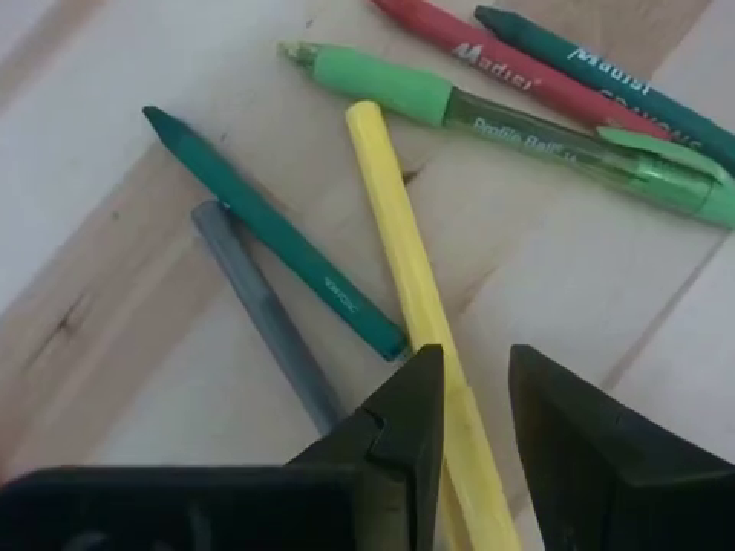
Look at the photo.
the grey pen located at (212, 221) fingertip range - 7.6 cm
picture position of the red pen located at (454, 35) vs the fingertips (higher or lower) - higher
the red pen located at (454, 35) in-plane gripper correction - left: 0.5 cm / up: 7.0 cm
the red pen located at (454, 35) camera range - 13.0 cm
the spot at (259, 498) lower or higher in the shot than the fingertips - lower
